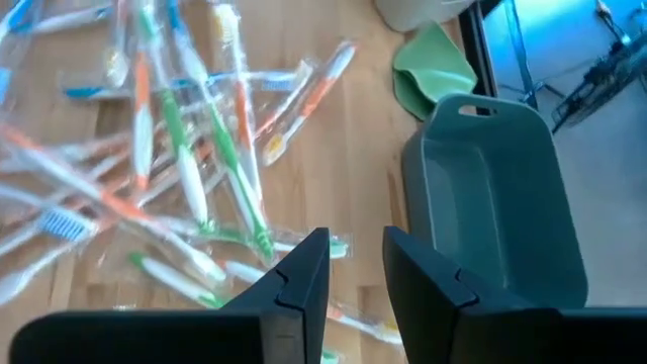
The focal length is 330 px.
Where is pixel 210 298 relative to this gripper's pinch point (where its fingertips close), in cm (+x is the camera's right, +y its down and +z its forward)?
(-10.1, 7.0, 14.0)

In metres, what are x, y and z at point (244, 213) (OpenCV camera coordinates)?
(-0.068, 0.025, 0.263)

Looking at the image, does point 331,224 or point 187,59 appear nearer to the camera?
point 187,59

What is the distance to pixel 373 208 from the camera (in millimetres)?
331

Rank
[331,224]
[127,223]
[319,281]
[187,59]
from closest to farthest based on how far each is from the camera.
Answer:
[319,281] → [127,223] → [187,59] → [331,224]

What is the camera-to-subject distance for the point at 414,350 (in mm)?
78

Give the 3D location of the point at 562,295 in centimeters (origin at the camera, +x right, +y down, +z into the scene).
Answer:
(21.6, 10.5, 30.0)

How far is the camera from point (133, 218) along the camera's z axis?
0.235m

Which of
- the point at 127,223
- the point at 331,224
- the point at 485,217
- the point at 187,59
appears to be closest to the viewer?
the point at 127,223

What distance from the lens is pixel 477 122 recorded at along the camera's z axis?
1.147 ft

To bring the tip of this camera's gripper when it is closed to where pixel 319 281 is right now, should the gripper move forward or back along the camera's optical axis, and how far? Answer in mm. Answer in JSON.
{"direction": "back", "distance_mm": 34}

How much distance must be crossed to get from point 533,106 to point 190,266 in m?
2.020

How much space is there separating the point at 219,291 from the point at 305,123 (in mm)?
174

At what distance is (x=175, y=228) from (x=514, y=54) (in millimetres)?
2144

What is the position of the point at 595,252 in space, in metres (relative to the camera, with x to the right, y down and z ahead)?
(1.371, 0.359, 1.669)

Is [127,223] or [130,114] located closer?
[127,223]

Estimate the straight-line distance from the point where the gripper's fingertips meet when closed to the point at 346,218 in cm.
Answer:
20.9

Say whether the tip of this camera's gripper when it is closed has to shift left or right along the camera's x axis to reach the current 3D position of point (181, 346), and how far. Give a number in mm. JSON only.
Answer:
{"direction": "left", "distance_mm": 27}

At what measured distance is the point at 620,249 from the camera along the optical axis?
1.741m

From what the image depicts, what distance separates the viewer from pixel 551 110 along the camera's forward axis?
1.829 metres

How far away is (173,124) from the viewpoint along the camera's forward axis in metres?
0.257

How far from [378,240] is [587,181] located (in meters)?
2.020

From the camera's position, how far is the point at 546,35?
202.4 cm

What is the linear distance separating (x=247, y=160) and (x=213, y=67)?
8.9 centimetres

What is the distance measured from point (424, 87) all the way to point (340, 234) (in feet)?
0.636

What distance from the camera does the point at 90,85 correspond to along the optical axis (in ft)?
0.874
